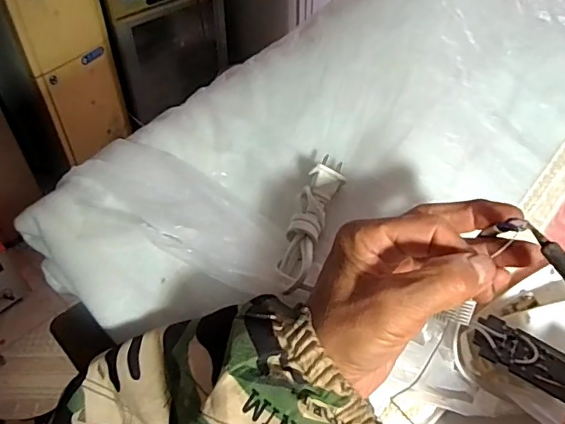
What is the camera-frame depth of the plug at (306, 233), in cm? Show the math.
Edges: (334, 163), (283, 293)
Real size across the line of sight ≈ 10.0 cm
Apparent size = √((334 − 283)² + (293 − 163)²) = 140 px
Focal length ≈ 490 px
Depth = focal length × real size ÷ apparent size = 490 × 10.0 ÷ 140 = 35.0 cm
